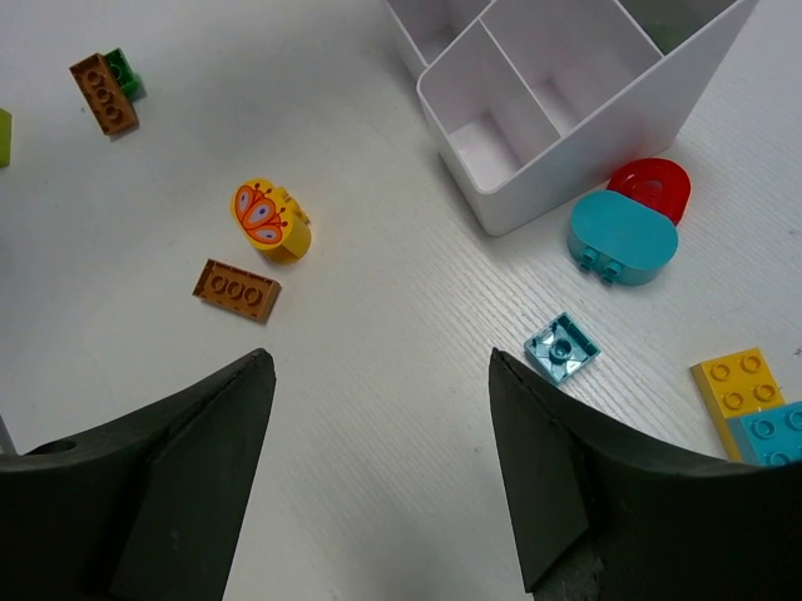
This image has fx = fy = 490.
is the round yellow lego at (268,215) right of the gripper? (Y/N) N
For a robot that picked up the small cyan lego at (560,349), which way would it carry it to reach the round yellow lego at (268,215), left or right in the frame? left
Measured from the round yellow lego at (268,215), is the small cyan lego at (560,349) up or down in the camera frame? down
